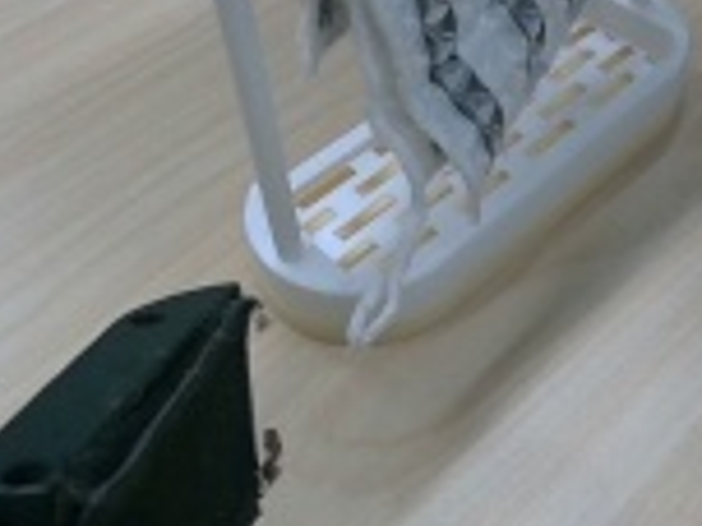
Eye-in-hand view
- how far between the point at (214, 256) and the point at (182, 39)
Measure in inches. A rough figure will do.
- 4 inches.
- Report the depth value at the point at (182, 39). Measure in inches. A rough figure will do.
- 15 inches.
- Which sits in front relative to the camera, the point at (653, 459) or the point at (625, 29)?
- The point at (653, 459).
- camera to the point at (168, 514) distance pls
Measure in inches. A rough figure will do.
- 3 inches.
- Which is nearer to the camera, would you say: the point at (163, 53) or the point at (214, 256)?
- The point at (214, 256).
